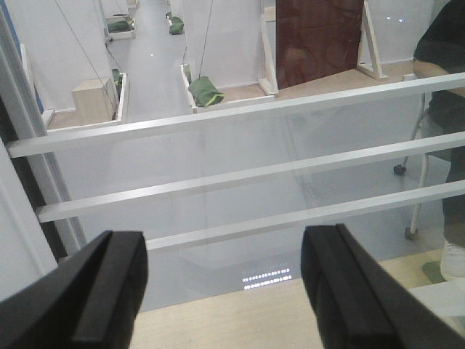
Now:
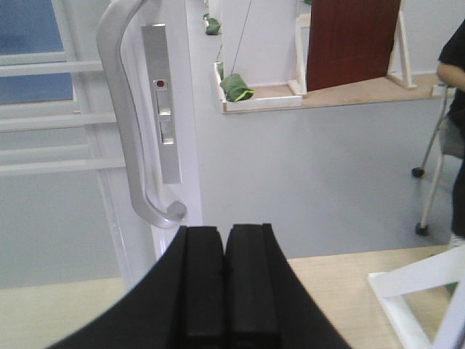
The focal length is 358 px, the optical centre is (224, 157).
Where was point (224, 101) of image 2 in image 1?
[193, 107]
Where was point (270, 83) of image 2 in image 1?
[240, 83]
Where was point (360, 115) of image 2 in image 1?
[334, 111]
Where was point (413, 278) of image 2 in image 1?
hidden
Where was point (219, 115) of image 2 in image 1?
[189, 122]
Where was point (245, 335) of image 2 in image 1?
on the gripper
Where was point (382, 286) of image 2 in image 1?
hidden
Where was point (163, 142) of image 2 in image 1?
hidden
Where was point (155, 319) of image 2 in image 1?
on the gripper
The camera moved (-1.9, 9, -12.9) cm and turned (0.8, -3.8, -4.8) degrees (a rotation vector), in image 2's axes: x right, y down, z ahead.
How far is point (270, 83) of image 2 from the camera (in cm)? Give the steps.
In image 1: (240, 83)
Lens distortion: small
With the camera's turn undone = (240, 83) rotated by (-0.8, 3.8, 4.8) degrees = (270, 90)
Disparity in y = 90 - 83 = 7 px, too small to triangulate
Depth ≈ 317.2 cm
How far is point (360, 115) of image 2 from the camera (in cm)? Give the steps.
In image 1: (334, 111)
Lens distortion: small
With the camera's turn undone = (334, 111) rotated by (-0.8, 3.8, 4.8) degrees = (364, 126)
Disparity in y = 126 - 115 = 11 px
Pixels from centre = 126 - 157 = -31 px
Depth = (focal length × move down - pixels from centre × move ahead) / disparity = (358 × 9 - (-31) × (-12.9)) / 11 = (3222 - 399.9) / 11 = 2822.1 / 11 = 256.6 cm
